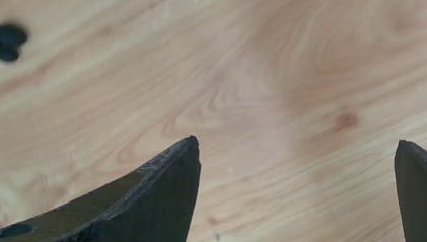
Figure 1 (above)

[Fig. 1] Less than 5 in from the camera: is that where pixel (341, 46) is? no
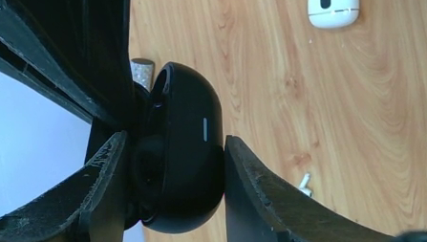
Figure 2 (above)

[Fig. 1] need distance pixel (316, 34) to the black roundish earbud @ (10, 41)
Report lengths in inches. 8.2 in
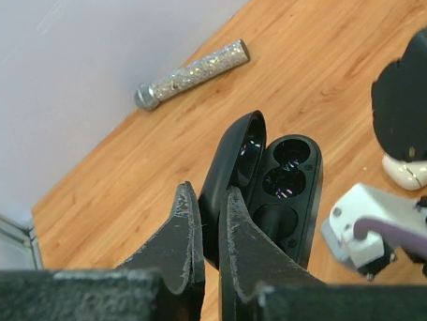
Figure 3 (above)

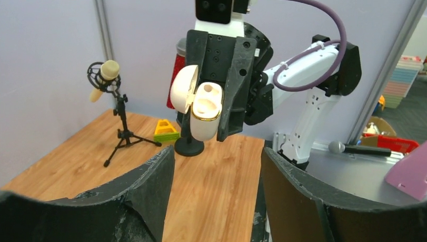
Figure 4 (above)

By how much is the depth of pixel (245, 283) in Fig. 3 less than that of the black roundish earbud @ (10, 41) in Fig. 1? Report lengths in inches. 10.2 in
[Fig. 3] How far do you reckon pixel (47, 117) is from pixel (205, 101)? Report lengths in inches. 11.6 in
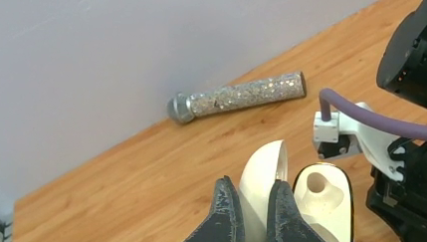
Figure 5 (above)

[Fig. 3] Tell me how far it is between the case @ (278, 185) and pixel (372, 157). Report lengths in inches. 14.1 in
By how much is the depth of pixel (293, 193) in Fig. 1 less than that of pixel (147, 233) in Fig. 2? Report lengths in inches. 18.8 in
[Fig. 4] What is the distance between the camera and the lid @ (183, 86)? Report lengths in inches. 6.5 in
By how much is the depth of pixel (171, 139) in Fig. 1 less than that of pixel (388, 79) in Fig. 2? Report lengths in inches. 2.8 in
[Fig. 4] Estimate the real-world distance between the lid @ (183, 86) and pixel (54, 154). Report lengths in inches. 31.6 in
